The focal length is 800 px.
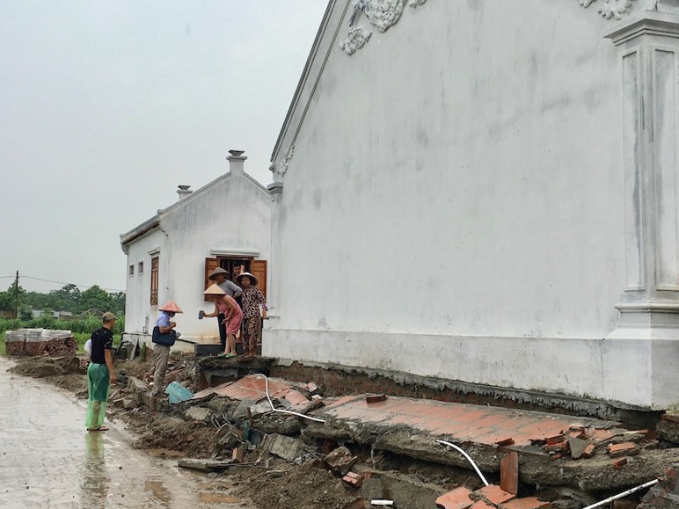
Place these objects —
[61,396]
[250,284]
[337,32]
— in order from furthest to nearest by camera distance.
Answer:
1. [61,396]
2. [250,284]
3. [337,32]

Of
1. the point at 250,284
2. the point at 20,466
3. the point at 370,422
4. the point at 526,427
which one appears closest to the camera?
the point at 526,427

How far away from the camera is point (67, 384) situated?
23.2m

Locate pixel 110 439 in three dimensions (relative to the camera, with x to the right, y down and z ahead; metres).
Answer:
(-3.79, 3.05, 13.26)

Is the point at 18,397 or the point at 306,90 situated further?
the point at 18,397

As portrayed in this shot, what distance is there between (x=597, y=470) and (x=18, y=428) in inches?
456

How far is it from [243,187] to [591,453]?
66.7 feet

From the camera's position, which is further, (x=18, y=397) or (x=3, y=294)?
(x=3, y=294)

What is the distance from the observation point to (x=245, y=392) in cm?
1326

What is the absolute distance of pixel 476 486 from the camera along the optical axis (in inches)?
268

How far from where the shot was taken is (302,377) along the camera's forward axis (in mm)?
13103

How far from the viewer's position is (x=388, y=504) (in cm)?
750

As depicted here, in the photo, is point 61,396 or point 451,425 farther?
point 61,396

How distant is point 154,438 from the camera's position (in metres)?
12.8

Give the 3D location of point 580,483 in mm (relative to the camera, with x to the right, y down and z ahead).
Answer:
(1708, 1624, 5692)

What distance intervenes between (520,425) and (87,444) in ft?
25.8

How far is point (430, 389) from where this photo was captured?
953 centimetres

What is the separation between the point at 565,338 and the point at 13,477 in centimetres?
685

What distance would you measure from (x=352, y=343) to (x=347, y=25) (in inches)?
197

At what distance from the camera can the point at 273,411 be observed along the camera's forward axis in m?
11.1

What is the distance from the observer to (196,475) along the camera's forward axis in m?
10.5

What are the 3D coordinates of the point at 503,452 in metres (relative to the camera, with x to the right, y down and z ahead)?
(1.34, 1.62, 6.57)

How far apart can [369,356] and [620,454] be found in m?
5.62
